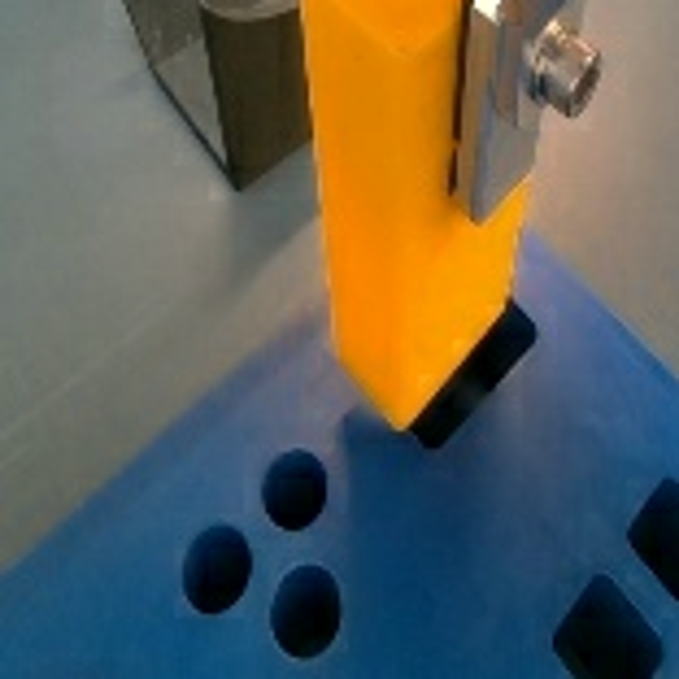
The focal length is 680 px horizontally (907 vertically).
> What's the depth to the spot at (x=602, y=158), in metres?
The spot at (x=602, y=158) sits about 0.318 metres away.
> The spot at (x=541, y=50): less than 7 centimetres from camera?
no
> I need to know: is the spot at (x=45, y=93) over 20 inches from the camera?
no
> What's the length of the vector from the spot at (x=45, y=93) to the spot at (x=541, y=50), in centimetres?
30.7 centimetres or so.
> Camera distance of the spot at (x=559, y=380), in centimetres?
It's 21.1 centimetres away.
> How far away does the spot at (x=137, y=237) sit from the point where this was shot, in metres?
The camera is 0.309 metres from the spot at (x=137, y=237).
